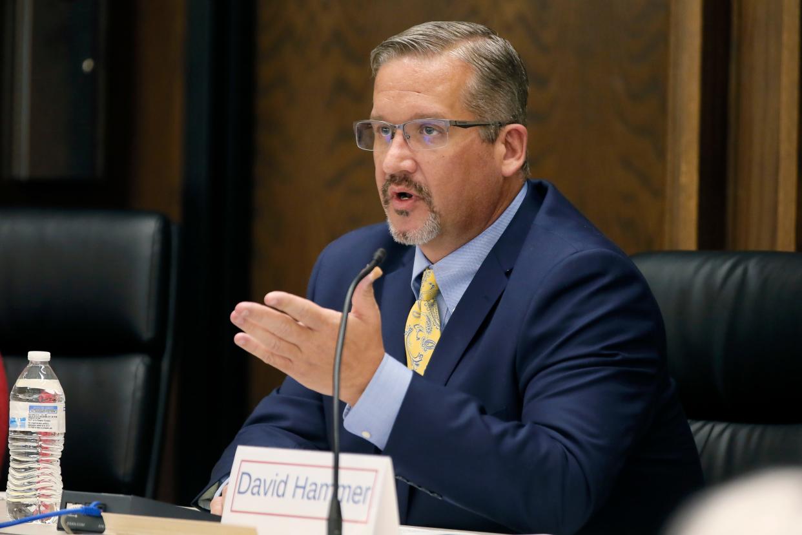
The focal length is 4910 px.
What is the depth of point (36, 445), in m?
5.618
